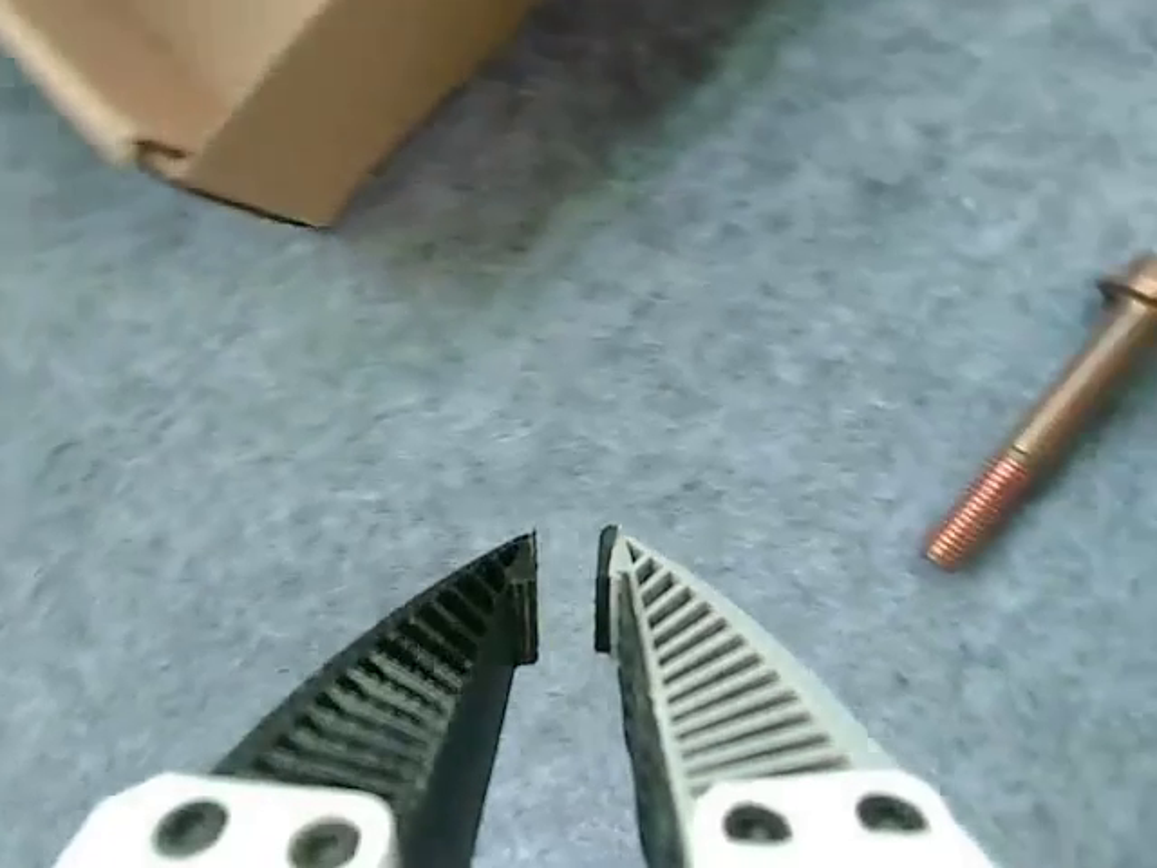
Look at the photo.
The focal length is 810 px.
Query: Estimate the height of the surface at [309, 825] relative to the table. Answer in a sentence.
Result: Its height is 12.3 cm.
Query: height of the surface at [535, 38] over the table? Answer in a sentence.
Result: It's 0.0 cm up.
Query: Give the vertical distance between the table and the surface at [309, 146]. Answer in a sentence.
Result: Its height is 3.2 cm.
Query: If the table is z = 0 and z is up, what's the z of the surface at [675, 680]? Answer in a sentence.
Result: It's 9.0 cm up.
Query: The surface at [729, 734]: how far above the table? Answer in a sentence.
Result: Its height is 9.7 cm.
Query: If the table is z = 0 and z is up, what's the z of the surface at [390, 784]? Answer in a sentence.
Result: It's 11.4 cm up.
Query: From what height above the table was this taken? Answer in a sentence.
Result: The camera is at 18.6 cm.
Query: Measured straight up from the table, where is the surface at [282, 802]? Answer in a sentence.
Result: It's 12.2 cm up.
